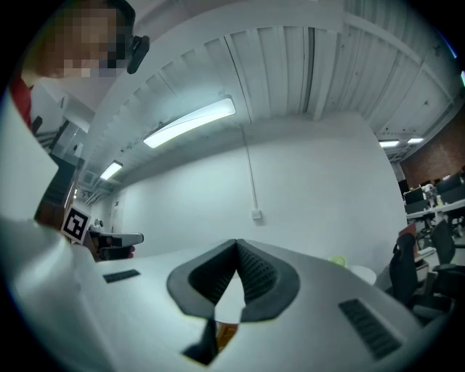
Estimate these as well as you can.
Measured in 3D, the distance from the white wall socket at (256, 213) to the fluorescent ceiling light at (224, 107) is 107.0 cm.
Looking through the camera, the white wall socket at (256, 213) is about 105.2 cm away.
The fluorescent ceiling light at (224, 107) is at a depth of 90.9 cm.
